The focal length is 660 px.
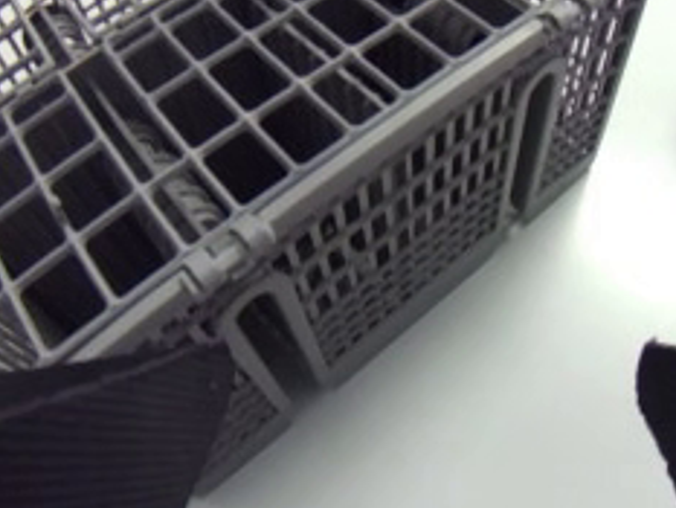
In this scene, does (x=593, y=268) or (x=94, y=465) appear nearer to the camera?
(x=94, y=465)

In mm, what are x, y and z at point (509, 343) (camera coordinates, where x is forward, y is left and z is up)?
(232, -61, -33)

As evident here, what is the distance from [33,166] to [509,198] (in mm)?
163

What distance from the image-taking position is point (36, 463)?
58mm

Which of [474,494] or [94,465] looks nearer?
[94,465]

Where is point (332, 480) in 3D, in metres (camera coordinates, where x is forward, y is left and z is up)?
(0.216, 0.004, -0.077)

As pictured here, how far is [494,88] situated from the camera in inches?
6.26

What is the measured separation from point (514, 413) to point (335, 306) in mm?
82

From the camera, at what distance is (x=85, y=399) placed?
2.65 inches

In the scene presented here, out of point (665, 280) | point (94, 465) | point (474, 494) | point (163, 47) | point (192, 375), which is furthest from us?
point (665, 280)

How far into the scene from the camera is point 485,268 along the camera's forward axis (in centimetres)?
24.7

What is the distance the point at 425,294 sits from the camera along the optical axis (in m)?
0.224

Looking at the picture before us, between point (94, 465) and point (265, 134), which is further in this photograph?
point (265, 134)

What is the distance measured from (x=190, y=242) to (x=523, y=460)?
0.142 m

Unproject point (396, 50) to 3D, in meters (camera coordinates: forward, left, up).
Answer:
(0.153, -0.013, 0.049)

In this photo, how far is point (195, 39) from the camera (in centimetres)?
16.1

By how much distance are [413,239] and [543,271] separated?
8.1 cm

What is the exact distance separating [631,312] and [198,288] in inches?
6.87

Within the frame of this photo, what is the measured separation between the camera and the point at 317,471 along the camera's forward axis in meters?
0.219

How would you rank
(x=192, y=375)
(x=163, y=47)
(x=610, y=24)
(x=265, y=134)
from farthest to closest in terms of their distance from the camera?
(x=610, y=24), (x=163, y=47), (x=265, y=134), (x=192, y=375)

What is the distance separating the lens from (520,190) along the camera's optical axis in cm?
22.8

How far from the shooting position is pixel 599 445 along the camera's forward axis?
0.686 feet
